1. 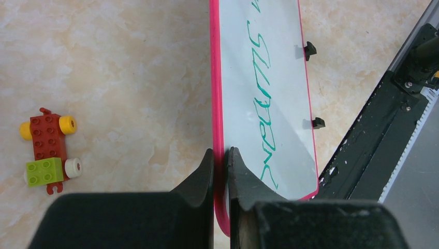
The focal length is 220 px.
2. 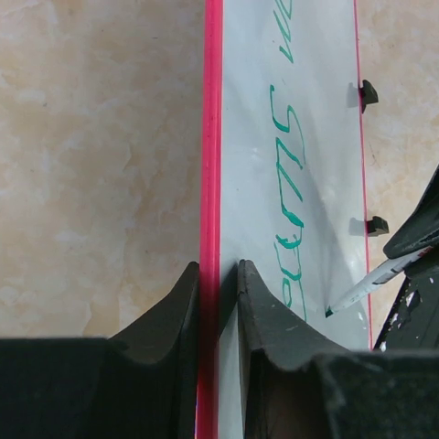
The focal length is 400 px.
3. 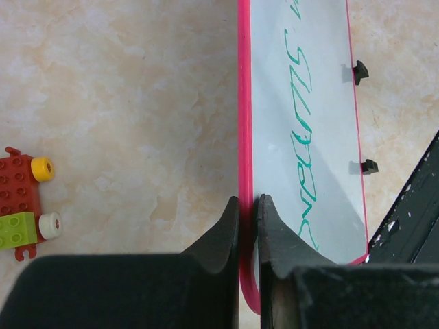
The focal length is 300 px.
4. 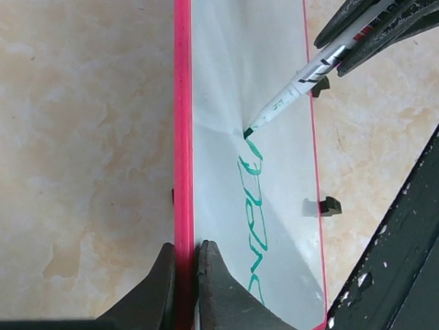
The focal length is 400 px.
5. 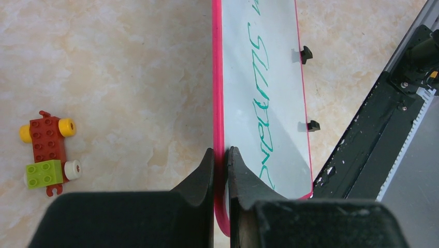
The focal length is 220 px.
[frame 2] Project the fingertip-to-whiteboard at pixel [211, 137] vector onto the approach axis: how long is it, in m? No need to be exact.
~0.03 m
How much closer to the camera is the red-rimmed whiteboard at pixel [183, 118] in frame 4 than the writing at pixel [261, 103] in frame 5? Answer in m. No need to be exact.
0.06 m
